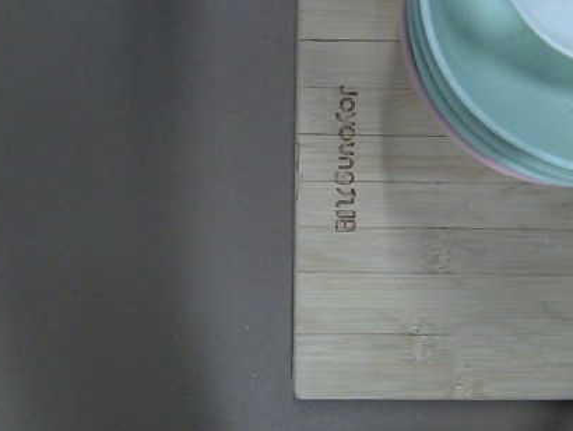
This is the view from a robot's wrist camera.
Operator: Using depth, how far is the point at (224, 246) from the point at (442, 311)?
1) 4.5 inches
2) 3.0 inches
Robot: 1
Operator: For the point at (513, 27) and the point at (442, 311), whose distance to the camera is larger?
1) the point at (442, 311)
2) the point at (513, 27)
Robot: 1
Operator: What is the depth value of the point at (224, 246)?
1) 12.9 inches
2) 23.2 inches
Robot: 1
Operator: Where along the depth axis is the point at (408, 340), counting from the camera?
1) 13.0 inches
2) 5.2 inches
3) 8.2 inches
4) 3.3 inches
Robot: 1
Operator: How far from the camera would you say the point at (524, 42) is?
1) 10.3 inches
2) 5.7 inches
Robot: 1
